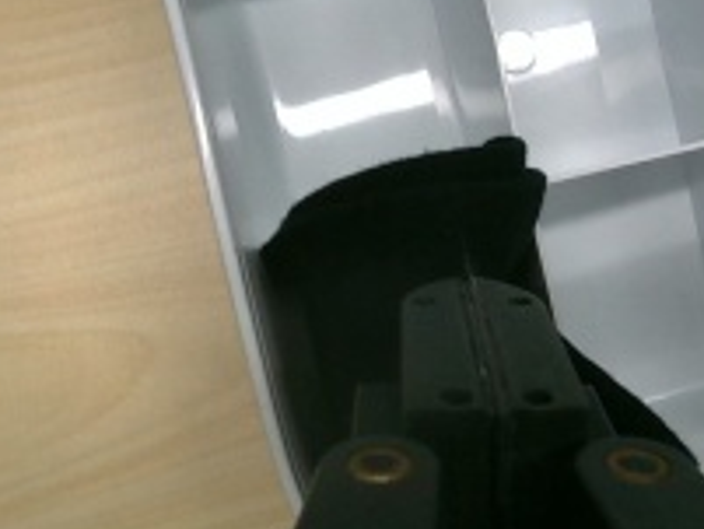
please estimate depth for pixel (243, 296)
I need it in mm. 137 mm
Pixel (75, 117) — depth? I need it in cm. 21.3 cm
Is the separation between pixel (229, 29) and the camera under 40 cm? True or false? true
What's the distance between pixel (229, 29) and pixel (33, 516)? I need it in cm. 14.4 cm
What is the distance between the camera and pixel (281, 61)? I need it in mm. 212 mm
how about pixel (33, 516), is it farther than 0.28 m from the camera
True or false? false
